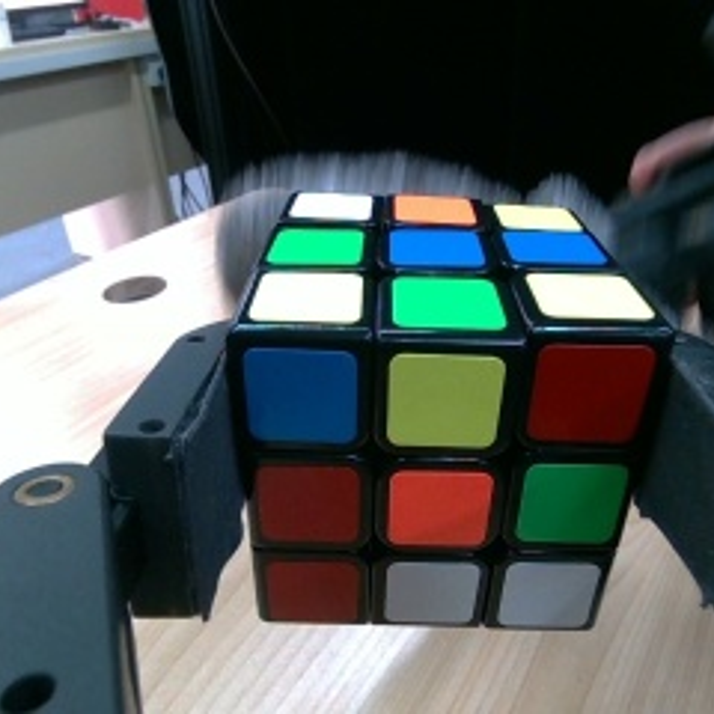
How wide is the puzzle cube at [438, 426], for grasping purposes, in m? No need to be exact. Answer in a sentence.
From the image, the width of the puzzle cube at [438, 426] is estimated at 0.06 metres.

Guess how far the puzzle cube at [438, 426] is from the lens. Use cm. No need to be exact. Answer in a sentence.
The camera is separated from the puzzle cube at [438, 426] by 9 centimetres.

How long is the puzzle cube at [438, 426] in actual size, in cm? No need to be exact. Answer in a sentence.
The estimated length of the puzzle cube at [438, 426] is 9 centimetres.

